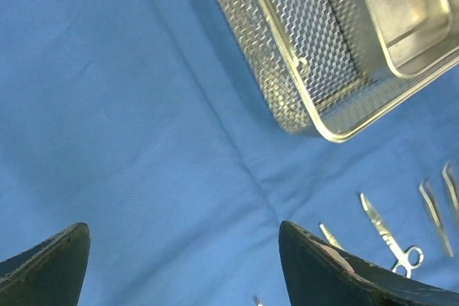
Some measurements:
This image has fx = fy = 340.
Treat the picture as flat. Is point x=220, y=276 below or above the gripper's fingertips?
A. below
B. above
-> A
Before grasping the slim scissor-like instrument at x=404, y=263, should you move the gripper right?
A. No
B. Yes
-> B
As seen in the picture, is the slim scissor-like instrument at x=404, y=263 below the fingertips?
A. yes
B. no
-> A
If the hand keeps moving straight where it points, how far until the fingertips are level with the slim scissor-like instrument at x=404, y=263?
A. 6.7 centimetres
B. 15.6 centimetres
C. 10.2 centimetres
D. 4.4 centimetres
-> C
